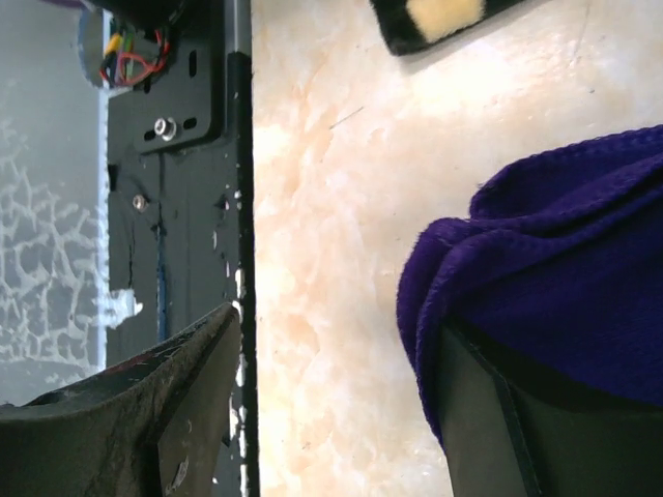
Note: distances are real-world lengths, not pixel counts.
Straight-line distance, pixel (537, 314) to pixel (470, 284): 27 mm.
The distance between the lens and pixel (470, 284) is 139 mm.
Straight-line distance, pixel (25, 213) to pixel (386, 202): 312 mm.
Of pixel (386, 202) and pixel (485, 429), the one with the larger depth is pixel (386, 202).
The image puts pixel (25, 213) at a depth of 361 mm.
The image puts pixel (86, 245) at a depth of 316 mm.
The distance from the camera to pixel (537, 314) is 146 mm.
Seen from the camera, pixel (10, 263) lies at a depth of 369 mm.
